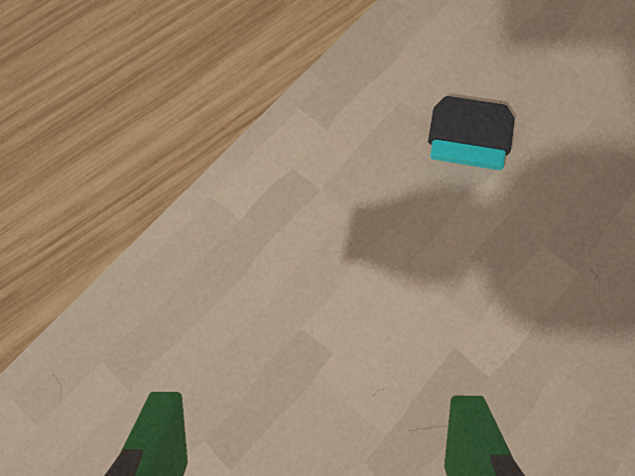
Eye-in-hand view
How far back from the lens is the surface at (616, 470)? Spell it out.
two hundred twenty millimetres
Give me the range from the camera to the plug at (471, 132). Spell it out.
two hundred fifty-eight millimetres
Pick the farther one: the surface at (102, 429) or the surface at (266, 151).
the surface at (266, 151)
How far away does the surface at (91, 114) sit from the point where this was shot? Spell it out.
two hundred eighty millimetres
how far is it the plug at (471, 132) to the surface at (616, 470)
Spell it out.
one hundred fifty-five millimetres
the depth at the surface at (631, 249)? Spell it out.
two hundred forty-seven millimetres
